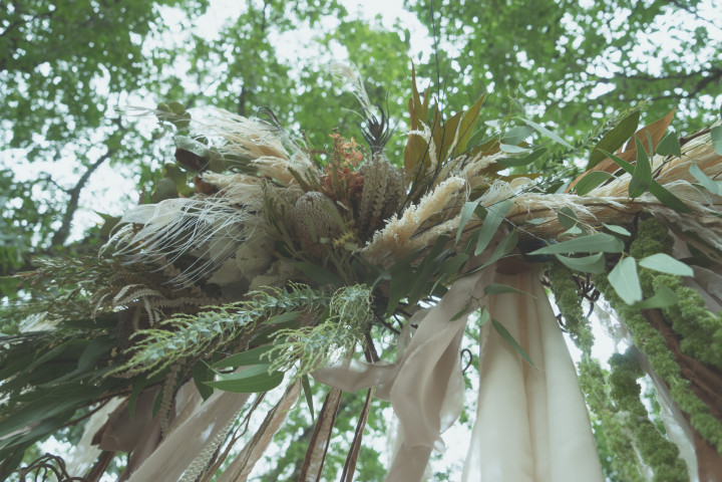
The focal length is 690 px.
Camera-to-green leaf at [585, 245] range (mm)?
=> 740
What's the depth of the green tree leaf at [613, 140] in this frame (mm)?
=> 911
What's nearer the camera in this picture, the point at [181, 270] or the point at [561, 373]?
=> point at [561, 373]
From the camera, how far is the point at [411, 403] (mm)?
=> 794
